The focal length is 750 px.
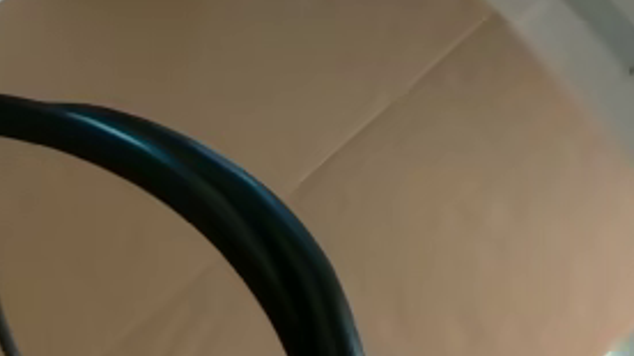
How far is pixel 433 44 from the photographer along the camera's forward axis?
906 millimetres

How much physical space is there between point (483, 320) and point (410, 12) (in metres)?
0.385

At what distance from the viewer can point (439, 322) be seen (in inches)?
35.73

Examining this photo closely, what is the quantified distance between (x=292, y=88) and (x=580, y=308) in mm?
440

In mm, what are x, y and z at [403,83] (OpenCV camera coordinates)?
(106, -116, 907)

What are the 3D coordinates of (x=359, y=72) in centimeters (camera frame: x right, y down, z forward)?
(5.2, -13.0, 90.7)

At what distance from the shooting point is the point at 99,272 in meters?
0.907

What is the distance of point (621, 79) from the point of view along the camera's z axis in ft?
10.763

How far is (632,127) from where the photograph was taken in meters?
3.286

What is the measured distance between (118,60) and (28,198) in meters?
0.197

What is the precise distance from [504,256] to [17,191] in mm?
592

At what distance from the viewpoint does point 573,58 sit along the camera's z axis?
10.800 ft

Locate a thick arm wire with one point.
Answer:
(269, 244)

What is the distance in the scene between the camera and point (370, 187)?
0.908 m

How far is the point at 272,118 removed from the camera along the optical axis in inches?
35.72
